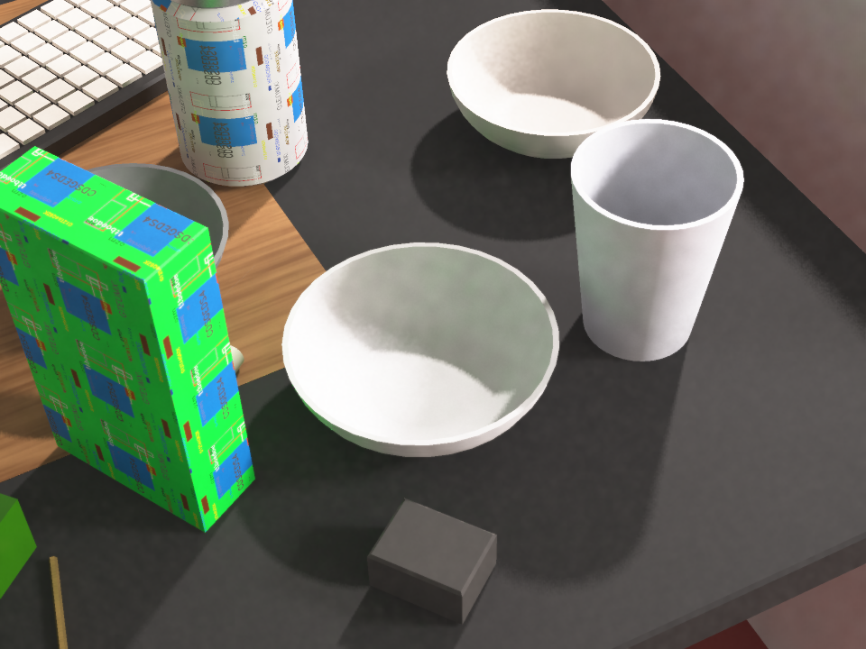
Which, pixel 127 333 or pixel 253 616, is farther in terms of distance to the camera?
pixel 253 616

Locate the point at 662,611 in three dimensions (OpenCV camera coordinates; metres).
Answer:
(0.103, 0.128, 0.604)

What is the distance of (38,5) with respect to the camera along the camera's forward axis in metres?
0.92

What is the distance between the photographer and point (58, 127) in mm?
831

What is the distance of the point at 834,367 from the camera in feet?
2.30

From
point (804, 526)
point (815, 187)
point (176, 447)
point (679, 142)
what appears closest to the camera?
point (176, 447)

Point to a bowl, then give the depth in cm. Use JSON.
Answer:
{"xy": [550, 79], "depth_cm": 86.8}

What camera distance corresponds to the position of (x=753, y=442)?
0.67 metres

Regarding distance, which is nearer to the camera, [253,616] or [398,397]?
[253,616]

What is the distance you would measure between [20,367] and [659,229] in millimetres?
341

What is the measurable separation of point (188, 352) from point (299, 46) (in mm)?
401

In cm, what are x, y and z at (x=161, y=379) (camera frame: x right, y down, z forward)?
(-11.3, 2.3, 56.1)

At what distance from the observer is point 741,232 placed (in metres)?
0.78

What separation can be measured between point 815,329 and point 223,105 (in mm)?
348

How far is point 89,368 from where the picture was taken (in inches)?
23.39

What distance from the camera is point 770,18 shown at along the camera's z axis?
0.94 meters

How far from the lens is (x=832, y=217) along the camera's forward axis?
953mm

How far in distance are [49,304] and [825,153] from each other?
575 mm
